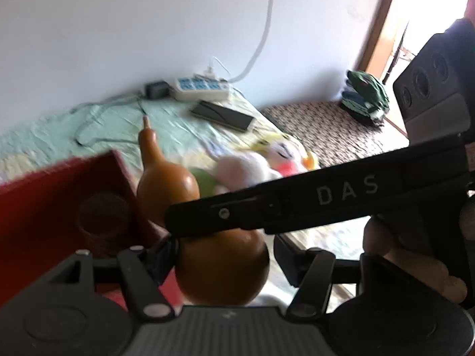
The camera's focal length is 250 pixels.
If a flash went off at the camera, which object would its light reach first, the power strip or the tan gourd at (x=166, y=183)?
the tan gourd

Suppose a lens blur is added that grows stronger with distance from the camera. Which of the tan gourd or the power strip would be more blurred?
the power strip

